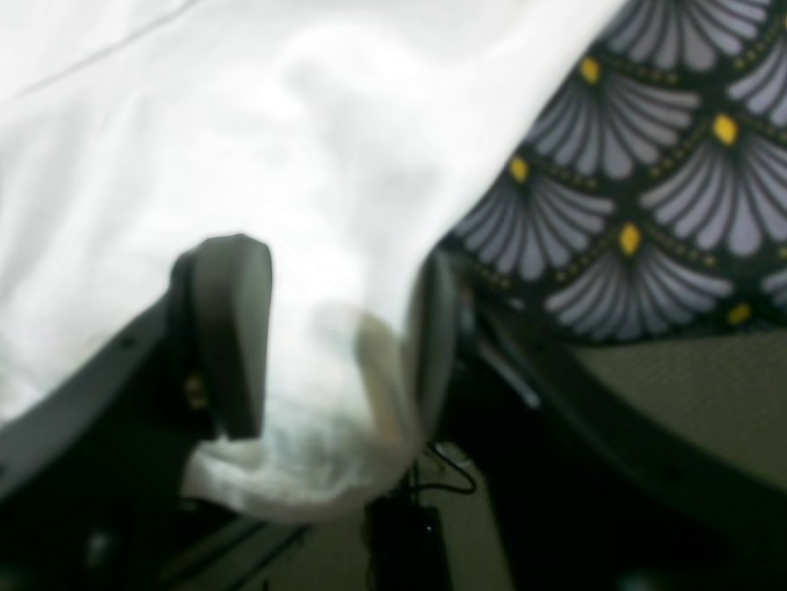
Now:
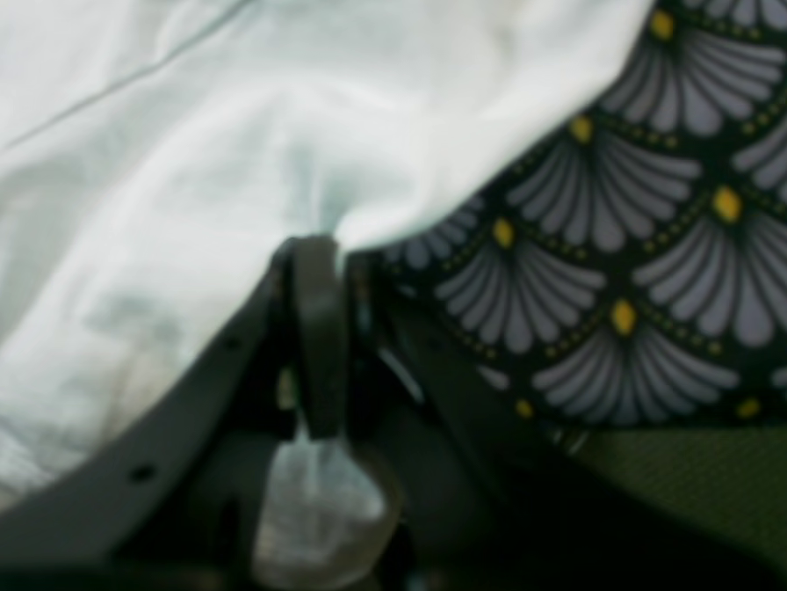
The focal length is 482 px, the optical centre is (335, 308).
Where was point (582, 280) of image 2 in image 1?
[592, 207]
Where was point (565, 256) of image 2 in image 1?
[576, 186]
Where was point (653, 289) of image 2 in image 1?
[658, 211]
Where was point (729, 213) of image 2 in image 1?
[727, 137]
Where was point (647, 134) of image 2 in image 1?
[651, 72]
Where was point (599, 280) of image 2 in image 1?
[608, 206]
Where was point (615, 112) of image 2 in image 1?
[621, 52]
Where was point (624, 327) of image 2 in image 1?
[629, 248]
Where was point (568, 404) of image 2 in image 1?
[578, 323]
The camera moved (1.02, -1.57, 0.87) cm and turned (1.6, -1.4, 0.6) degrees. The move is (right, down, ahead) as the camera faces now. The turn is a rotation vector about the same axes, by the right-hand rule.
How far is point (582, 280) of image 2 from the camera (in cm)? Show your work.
Match in image 1: (592, 207)
Lens distortion: small
Without the rotation = (592, 207) rotated by (-1.6, 1.4, -0.6) degrees = (605, 217)
Parallax in y = 217 - 280 = -63 px
Pixels from centre = 217 - 308 = -91 px
Depth = (focal length · move down - pixels from centre · move ahead) / parallax = (482 · (-1.57) - (-91) · 0.87) / (-63) = (-756.74 - (-79.17)) / (-63) = -677.57 / (-63) = 10.8 cm
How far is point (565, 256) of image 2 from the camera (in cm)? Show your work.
Match in image 1: (576, 186)
Lens distortion: small
Without the rotation = (576, 186) rotated by (-1.6, 1.4, -0.6) degrees = (588, 196)
Parallax in y = 196 - 256 = -60 px
Pixels from centre = 196 - 308 = -112 px
Depth = (focal length · move down - pixels from centre · move ahead) / parallax = (482 · (-1.57) - (-112) · 0.87) / (-60) = (-756.74 - (-97.44)) / (-60) = -659.3 / (-60) = 11.0 cm
